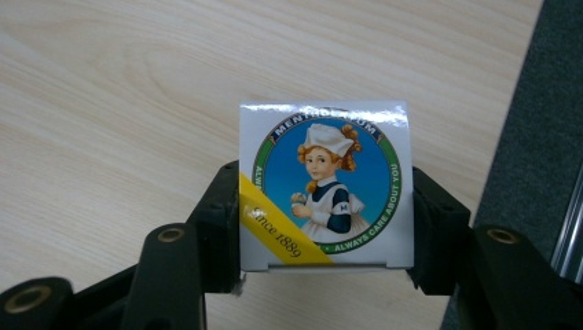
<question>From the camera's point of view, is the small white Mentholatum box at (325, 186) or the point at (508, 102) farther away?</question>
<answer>the point at (508, 102)</answer>
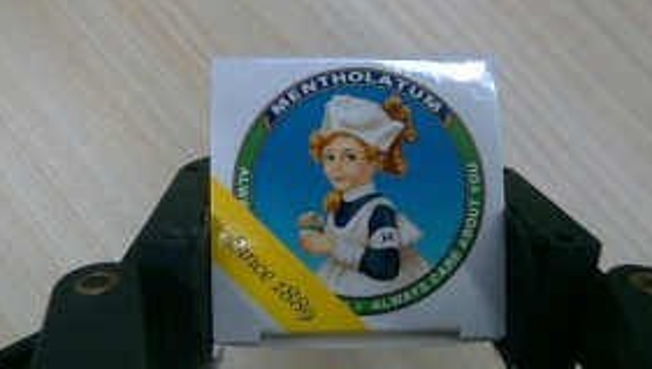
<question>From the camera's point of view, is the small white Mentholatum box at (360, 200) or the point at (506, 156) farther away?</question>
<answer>the point at (506, 156)</answer>
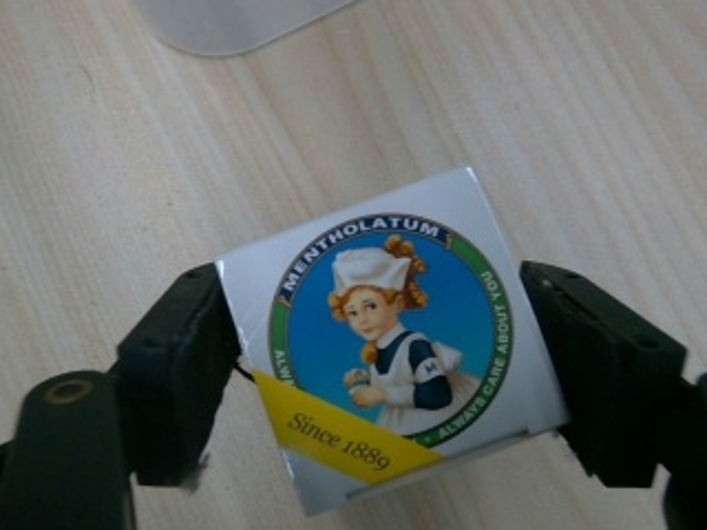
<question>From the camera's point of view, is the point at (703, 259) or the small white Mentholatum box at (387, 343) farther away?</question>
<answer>the point at (703, 259)</answer>
